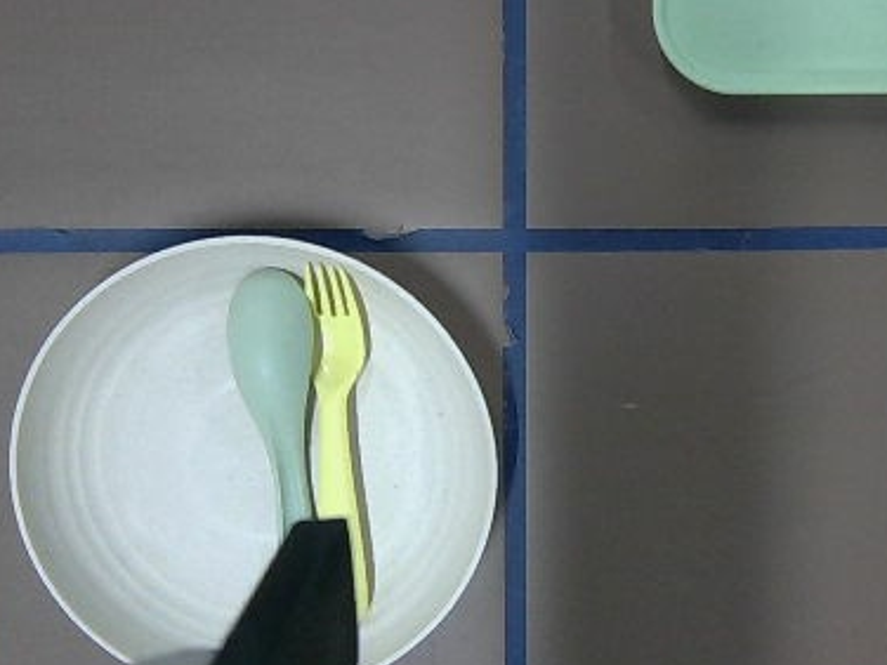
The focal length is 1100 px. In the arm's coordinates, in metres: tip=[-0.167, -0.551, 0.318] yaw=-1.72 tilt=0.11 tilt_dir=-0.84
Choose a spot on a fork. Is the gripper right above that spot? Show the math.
Fork: at (333, 293)
Spot straight below the gripper: (591, 279)
Offset right in the image ≈ -0.108 m
Offset up in the image ≈ -0.002 m
Image right, in the arm's axes = (cos(yaw), sin(yaw)) = (cos(-1.72), sin(-1.72)) = (-0.149, -0.989)
Image up, in the arm's axes = (-sin(yaw), cos(yaw)) = (0.989, -0.149)
Move = offset right × image right + offset up × image up = -0.108 × (-0.149, -0.989) + (-0.002) × (0.989, -0.149) = (0.014, 0.107) m
Goal = tip + move = (-0.167, -0.551) + (0.014, 0.107) = (-0.153, -0.444) m
Length of the move = √(0.014² + 0.107²) = 0.108 m
Lined up (within 0.02 m)? 0.108 ≥ 0.02, so no
